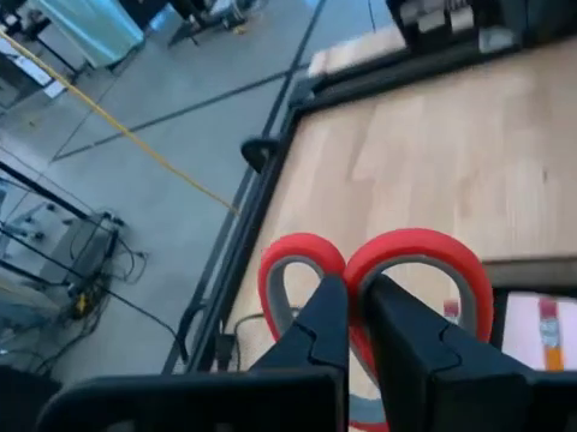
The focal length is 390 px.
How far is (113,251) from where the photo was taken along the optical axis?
8.184ft

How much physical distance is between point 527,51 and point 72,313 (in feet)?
8.325

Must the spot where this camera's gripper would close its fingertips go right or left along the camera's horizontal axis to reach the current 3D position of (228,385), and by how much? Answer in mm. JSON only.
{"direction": "left", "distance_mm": 25}

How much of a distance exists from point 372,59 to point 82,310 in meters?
2.274

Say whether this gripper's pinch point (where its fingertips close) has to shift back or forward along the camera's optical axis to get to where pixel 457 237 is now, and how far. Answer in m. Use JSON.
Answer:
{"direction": "forward", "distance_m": 0.235}

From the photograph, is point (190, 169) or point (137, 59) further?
point (137, 59)

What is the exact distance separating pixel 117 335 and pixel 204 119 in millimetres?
1596

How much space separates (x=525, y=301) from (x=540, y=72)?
10.34 inches

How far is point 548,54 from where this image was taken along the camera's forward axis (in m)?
0.400

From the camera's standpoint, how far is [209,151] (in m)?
2.561

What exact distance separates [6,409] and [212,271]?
40.84 inches

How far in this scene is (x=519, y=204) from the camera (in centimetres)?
32.6

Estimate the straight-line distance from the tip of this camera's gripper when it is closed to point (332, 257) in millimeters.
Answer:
11

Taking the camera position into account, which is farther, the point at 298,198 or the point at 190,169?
the point at 190,169

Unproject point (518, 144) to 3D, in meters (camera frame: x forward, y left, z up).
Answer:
(0.361, -0.224, 0.070)

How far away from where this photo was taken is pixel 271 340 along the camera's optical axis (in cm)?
39.6

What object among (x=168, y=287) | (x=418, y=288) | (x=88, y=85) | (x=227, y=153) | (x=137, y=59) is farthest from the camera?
(x=88, y=85)

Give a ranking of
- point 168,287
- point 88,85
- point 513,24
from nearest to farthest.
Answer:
point 513,24, point 168,287, point 88,85

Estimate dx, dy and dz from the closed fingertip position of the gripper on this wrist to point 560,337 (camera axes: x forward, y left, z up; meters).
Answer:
(0.146, -0.171, -0.065)

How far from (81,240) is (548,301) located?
2.801 metres

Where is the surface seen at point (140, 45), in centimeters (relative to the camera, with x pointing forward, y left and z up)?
(527.0, 192.9, 224.2)

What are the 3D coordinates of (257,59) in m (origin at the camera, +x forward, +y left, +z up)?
(2.985, 0.226, 1.188)

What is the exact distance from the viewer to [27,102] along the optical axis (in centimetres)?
547.4

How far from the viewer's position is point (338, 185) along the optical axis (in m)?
0.473

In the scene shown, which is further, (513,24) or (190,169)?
(190,169)

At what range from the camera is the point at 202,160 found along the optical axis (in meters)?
2.548

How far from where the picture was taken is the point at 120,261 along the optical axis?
2378mm
